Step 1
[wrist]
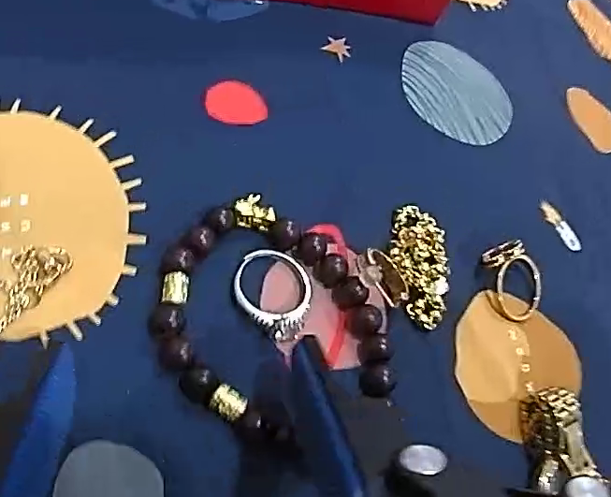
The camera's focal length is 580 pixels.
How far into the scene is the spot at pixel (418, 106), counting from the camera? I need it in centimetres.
19.6cm.

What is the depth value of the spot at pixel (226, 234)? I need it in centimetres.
14.9cm.

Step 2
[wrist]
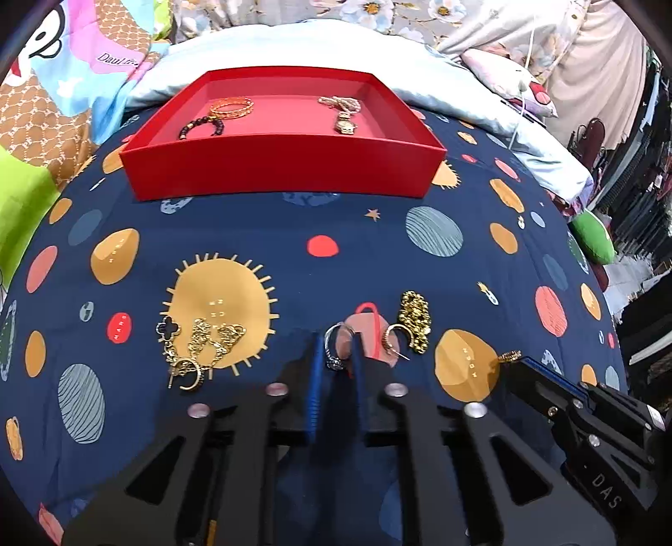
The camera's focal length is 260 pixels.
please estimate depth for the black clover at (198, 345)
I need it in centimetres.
11.6cm.

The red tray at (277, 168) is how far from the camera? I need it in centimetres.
16.3cm.

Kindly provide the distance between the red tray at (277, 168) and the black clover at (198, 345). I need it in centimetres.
12.2cm.

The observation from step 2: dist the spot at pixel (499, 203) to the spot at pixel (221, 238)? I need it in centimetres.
26.9cm.

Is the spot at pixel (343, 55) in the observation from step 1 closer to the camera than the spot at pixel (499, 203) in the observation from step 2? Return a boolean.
True

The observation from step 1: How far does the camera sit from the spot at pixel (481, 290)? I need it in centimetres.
17.0cm.

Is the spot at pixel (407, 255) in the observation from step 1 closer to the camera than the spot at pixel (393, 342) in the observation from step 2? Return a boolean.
False

